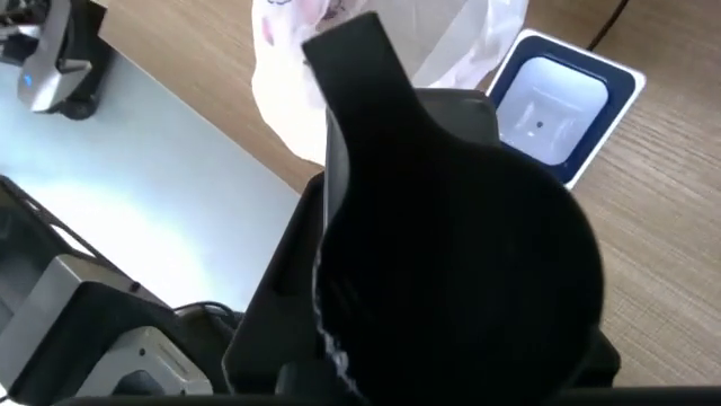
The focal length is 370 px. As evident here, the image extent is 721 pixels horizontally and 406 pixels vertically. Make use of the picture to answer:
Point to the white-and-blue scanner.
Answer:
(560,102)

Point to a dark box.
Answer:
(464, 113)

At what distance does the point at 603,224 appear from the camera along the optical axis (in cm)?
29.4

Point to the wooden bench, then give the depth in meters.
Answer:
(665,226), 0.278 meters

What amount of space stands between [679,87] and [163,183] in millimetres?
1700

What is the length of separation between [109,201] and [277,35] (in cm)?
173.5

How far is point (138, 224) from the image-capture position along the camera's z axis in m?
1.632

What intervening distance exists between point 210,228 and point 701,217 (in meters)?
1.489

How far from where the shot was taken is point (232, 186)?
1.434m

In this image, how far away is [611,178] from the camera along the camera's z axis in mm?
292

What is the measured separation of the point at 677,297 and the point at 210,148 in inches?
58.98

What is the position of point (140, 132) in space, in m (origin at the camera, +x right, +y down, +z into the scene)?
(-0.991, -0.309, 1.638)

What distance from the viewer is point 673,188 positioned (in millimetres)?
276

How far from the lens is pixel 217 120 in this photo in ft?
1.491

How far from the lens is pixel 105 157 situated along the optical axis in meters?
1.726

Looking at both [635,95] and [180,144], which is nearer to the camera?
[635,95]

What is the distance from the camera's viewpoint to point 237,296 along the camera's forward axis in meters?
1.438

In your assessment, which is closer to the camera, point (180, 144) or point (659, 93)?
point (659, 93)

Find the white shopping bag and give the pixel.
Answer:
(286, 107)

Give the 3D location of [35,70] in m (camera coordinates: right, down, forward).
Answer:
(-1.358, -0.546, 1.516)

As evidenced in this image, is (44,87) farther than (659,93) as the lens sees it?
Yes
